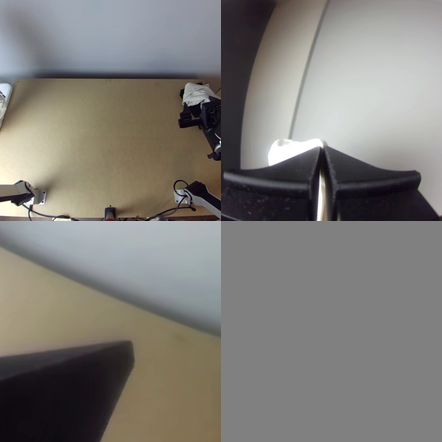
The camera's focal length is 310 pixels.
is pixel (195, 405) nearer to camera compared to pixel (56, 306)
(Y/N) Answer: Y.
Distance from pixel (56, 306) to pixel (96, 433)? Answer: 529 millimetres.
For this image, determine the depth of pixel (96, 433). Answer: 92 millimetres.
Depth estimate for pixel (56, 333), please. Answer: 561 millimetres.
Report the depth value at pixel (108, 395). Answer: 98 millimetres.
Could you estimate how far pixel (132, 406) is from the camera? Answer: 482 millimetres.
